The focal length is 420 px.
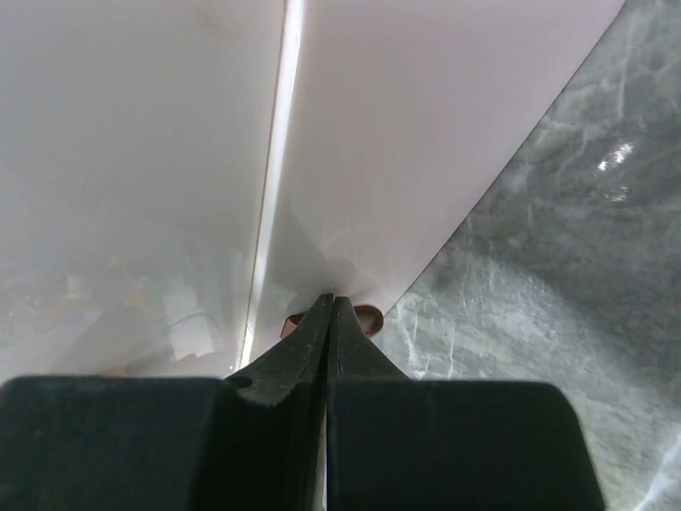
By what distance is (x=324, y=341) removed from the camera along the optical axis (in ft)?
0.33

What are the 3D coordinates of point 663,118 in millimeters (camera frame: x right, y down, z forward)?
(66, -28, 87)

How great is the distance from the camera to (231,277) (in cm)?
11.0

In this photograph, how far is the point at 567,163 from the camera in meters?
0.11

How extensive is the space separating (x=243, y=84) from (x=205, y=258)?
45 mm

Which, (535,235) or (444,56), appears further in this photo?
(535,235)

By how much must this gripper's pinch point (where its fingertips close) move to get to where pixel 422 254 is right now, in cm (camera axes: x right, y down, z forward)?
(3.3, -1.8, 0.8)

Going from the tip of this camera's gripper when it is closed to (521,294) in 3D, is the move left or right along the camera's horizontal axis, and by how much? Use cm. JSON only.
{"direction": "right", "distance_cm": 6.1}

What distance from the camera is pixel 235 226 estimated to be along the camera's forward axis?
3.65 inches

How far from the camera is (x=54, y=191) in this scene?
0.212 feet

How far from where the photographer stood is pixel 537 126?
0.11 metres

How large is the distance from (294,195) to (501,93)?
0.164 feet

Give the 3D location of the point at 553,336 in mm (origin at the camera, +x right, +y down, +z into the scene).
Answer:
(63, 26, 128)

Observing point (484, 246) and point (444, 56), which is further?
point (484, 246)

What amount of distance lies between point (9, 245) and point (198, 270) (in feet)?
0.12

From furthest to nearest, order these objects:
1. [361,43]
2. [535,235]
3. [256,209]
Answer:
[535,235] > [256,209] > [361,43]

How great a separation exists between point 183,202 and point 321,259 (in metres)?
0.05

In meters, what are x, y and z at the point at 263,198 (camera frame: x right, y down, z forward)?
(-0.018, -0.012, 0.090)

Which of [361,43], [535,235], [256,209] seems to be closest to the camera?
[361,43]

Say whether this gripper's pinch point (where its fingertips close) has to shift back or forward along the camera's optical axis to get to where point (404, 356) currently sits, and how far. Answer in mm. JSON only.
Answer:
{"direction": "forward", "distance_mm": 63}

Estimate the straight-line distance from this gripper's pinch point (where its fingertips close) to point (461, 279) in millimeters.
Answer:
49

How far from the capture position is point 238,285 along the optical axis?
0.12 m

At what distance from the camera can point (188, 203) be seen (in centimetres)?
8.0

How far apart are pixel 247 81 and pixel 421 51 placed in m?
0.03

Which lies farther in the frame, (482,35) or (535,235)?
(535,235)

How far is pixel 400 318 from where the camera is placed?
8.08 inches

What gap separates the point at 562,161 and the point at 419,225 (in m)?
0.04
